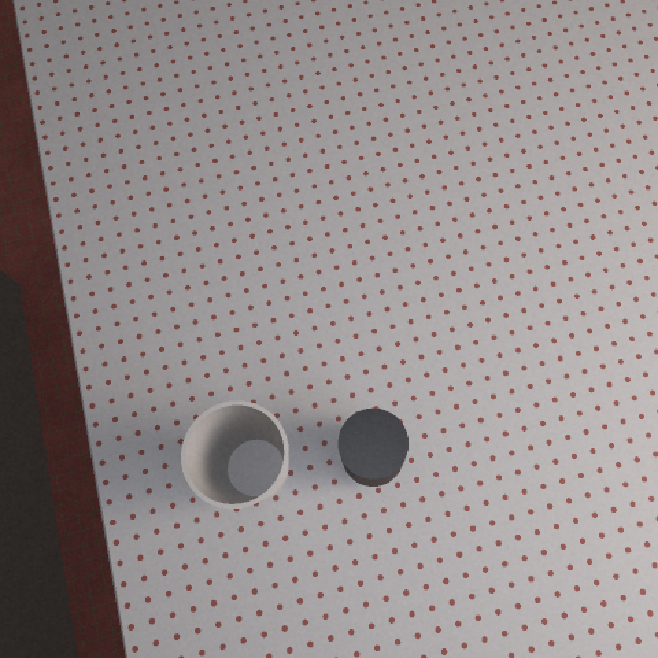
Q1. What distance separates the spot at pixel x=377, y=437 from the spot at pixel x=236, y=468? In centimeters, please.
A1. 13

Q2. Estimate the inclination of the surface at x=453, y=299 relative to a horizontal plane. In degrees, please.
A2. 0

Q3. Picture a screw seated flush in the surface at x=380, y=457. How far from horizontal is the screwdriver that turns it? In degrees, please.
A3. 90

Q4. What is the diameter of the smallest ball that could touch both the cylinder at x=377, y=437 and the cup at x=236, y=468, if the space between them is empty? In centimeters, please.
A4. 3

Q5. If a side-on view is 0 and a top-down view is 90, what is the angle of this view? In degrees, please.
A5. 74

